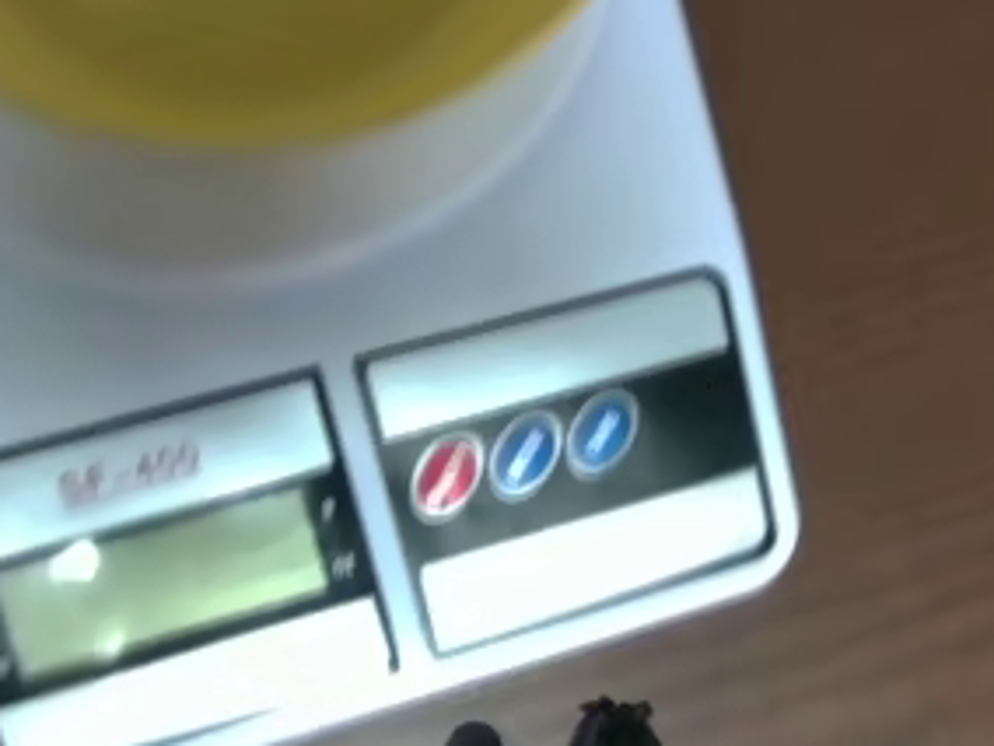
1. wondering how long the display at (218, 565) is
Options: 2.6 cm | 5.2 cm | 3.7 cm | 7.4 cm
5.2 cm
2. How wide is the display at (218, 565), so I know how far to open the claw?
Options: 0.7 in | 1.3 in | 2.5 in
0.7 in
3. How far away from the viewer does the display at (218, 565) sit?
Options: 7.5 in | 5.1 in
7.5 in
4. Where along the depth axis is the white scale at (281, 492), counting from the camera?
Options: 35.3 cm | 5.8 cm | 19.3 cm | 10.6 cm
19.3 cm
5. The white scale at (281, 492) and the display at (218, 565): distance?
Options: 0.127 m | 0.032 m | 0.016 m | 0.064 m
0.016 m
